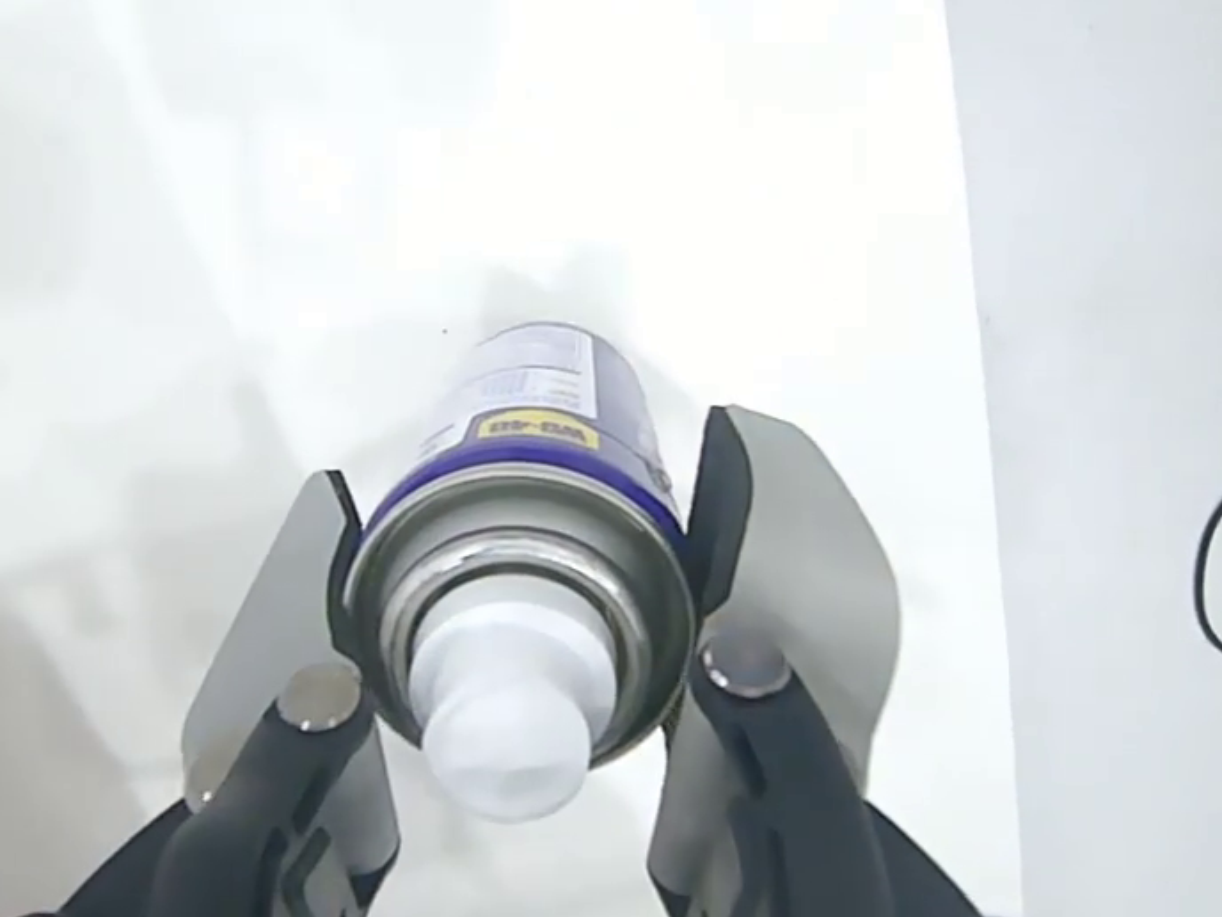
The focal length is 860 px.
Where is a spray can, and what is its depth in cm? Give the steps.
Location: (515, 587)
Edge pixels: (353, 621), (679, 528)
Size in pixels = sqrt((679 - 353)**2 + (621 - 528)**2) = 339 px
True size ~ 3.8 cm
Distance = focal length * true size / size in pixels = 860 * 3.8 / 339 = 9.6 cm
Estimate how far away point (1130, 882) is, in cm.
97.1
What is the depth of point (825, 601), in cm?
9.3
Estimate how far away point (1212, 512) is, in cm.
82.9
